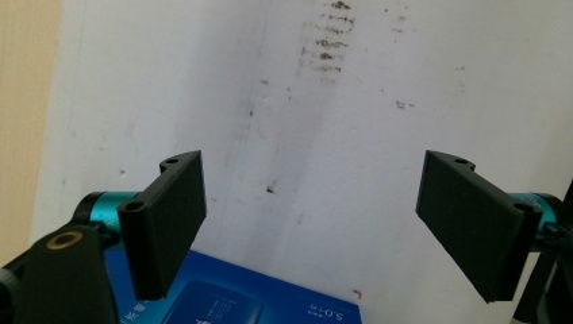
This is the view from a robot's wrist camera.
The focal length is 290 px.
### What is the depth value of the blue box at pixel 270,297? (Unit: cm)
roughly 26.6 centimeters

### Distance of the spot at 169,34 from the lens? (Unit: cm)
roughly 27.8 centimeters

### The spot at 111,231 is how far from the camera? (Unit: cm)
roughly 7.5 centimeters

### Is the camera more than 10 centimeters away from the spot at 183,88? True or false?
true

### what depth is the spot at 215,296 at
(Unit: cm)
roughly 24.4 centimeters

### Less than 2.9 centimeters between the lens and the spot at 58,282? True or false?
false

